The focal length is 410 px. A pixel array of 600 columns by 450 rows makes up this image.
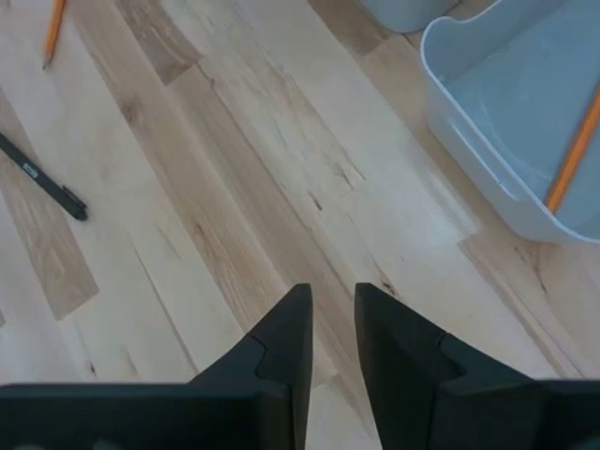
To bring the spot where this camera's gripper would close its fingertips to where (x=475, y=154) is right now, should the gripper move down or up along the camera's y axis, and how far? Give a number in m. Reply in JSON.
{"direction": "up", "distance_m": 0.058}

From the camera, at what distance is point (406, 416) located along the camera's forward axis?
0.070 metres

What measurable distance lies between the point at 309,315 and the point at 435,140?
8.95 inches

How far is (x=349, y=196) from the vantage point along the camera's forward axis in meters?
0.287

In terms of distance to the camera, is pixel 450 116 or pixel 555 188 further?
pixel 555 188

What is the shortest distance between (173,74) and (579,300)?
0.335 m

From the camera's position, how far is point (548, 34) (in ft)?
0.896

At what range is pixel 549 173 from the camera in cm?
25.9

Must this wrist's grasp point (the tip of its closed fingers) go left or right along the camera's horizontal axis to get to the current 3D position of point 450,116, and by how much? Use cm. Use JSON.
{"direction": "right", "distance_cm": 7.5}

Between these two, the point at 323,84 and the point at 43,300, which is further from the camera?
the point at 43,300

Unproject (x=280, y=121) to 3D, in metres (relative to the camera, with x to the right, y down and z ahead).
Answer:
(-0.015, -0.078, 0.307)

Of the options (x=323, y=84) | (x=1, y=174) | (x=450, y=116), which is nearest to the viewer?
(x=450, y=116)

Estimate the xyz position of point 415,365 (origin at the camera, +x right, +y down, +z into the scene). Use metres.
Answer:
(0.018, 0.022, 0.065)

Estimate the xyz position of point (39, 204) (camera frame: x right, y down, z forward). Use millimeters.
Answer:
(-226, -18, 346)

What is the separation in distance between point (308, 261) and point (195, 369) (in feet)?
0.372

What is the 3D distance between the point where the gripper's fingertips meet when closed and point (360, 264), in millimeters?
172

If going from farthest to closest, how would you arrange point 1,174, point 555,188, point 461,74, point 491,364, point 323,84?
1. point 1,174
2. point 323,84
3. point 461,74
4. point 555,188
5. point 491,364

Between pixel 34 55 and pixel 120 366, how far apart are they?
29.7 cm

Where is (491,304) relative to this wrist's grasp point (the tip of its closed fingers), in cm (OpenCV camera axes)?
(11.2, 3.1, 14.7)

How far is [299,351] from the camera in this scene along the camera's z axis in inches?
2.73

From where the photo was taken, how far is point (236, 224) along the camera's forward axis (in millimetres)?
302

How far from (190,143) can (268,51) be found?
0.309ft

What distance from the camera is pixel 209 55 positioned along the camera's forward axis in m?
0.330

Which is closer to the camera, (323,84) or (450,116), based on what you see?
(450,116)

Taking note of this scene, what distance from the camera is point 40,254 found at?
1.107ft

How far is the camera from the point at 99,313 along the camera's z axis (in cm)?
31.6

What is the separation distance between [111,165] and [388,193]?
0.226 meters
